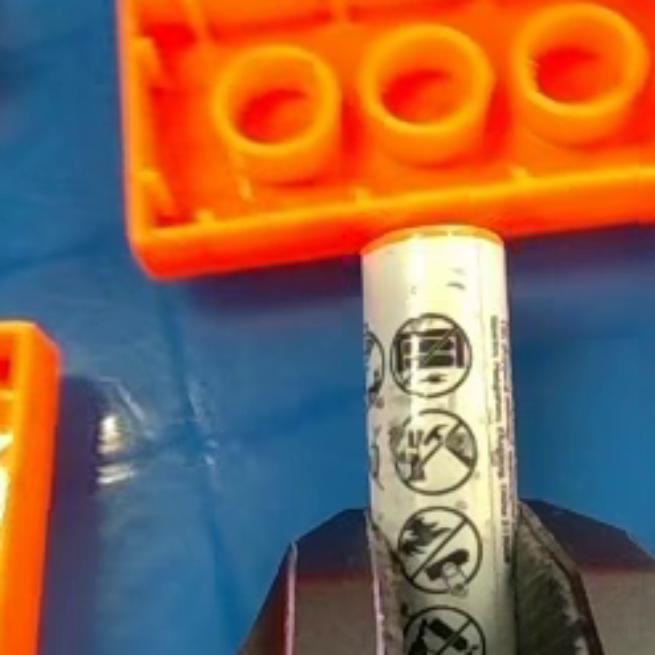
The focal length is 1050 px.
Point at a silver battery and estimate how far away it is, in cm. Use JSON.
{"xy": [438, 346], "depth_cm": 10.0}
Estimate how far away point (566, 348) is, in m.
0.12
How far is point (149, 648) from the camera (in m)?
0.11
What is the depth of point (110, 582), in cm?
11.3
